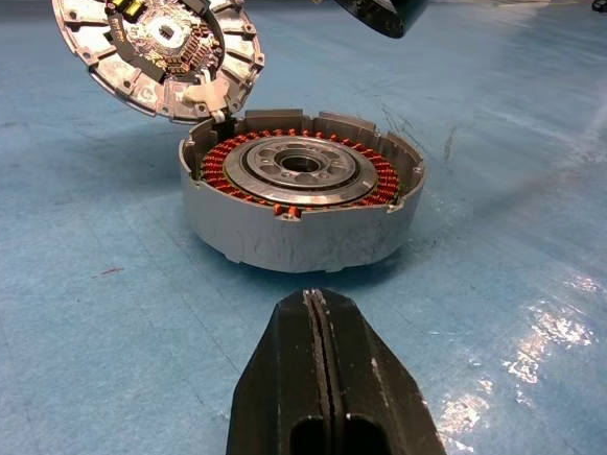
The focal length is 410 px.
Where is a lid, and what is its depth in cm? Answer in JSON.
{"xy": [181, 56], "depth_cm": 17.9}
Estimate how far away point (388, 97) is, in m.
0.305
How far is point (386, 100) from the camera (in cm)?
29.9
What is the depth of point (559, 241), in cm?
19.0
